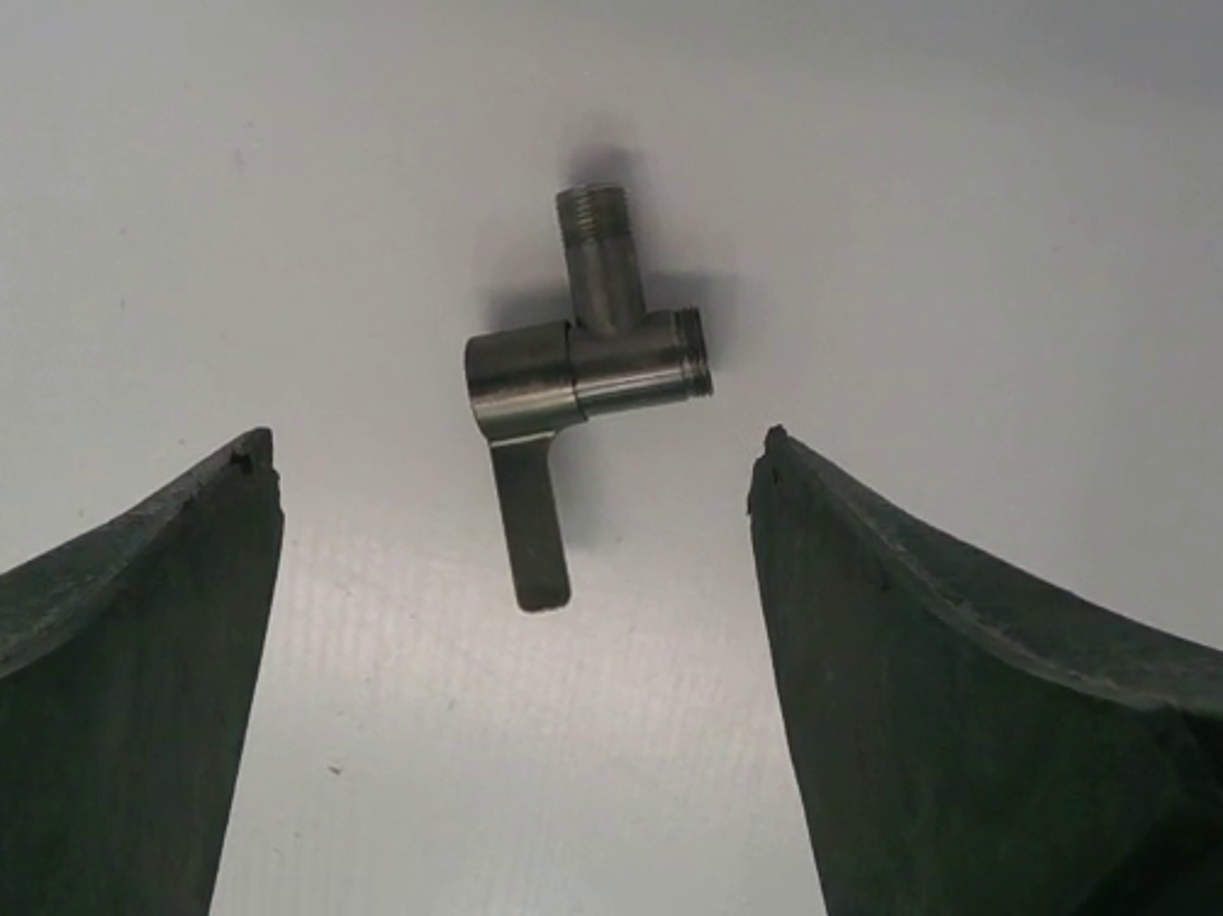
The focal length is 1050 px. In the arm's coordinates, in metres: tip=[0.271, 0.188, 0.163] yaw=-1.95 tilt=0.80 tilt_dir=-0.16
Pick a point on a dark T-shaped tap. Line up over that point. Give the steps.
Dark T-shaped tap: pixel (585, 356)
Where the gripper would land: (625, 337)
Offset right in the picture ≈ -0.010 m
Offset up in the picture ≈ -0.006 m
Picture right, in the arm's axes = (cos(yaw), sin(yaw)) = (cos(-1.95), sin(-1.95)) = (-0.370, -0.929)
Picture up, in the arm's axes = (-sin(yaw), cos(yaw)) = (0.929, -0.370)
Move = offset right × picture right + offset up × picture up = -0.010 × (-0.370, -0.929) + (-0.006) × (0.929, -0.370) = (-0.002, 0.012) m
Target = tip + move = (0.271, 0.188) + (-0.002, 0.012) = (0.269, 0.200) m
Length of the move = √((-0.002)² + 0.012²) = 0.012 m
Lined up before moving (within 0.02 m)? 0.012 < 0.02, so yes
